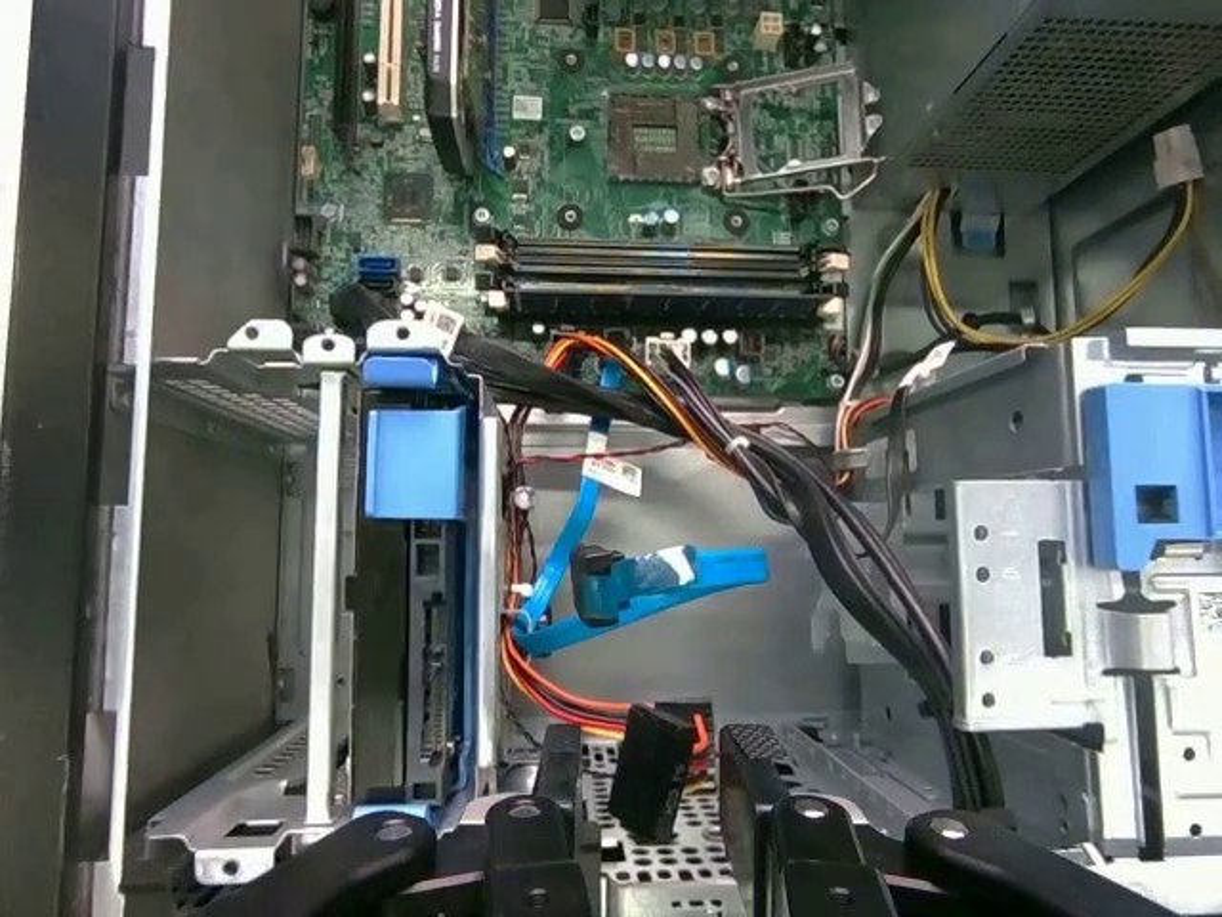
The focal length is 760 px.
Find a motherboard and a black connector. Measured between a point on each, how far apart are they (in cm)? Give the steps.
Motherboard: at (650, 172), depth: about 33.9 cm
Black connector: at (653, 770), depth: about 15.7 cm
Difference across the image: about 19.5 cm
Depth difference = 33.9 - 15.7 = 18.2 cm
Straight-line distance = sqrt(difference across the image^2 + depth difference^2) = sqrt(19.5^2 + 18.2^2) = 26.7 cm
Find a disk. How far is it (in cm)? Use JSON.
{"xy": [415, 660], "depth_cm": 18.3}
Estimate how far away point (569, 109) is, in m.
0.342
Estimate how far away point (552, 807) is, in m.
0.116
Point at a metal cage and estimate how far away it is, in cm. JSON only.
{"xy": [321, 575], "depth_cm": 18.1}
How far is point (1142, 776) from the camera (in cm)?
18.5
